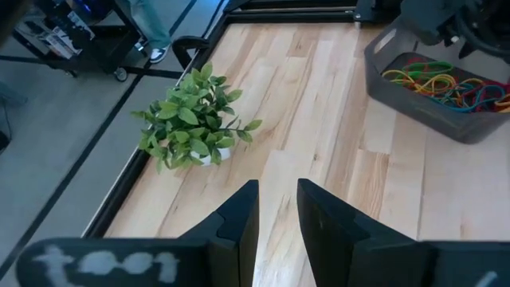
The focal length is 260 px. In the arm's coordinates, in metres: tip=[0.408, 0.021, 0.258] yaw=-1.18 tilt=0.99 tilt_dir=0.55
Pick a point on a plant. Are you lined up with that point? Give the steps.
Plant: pixel (185, 119)
Where the gripper would land if it went straight down: (313, 281)
Gap right in the image ≈ -0.123 m
Gap up in the image ≈ 0.156 m
Image right, in the arm's axes = (cos(yaw), sin(yaw)) = (cos(-1.18), sin(-1.18)) = (0.381, -0.925)
Image up, in the arm's axes = (-sin(yaw), cos(yaw)) = (0.925, 0.381)
Move = gap right · image right + gap up · image up = -0.123 · (0.381, -0.925) + 0.156 · (0.925, 0.381) = (0.097, 0.173) m
Goal = tip + move = (0.408, 0.021) + (0.097, 0.173) = (0.505, 0.194) m
Distance to move = √(0.097² + 0.173²) = 0.198 m
Lined up (within 0.02 m)? 0.198 ≥ 0.02, so no
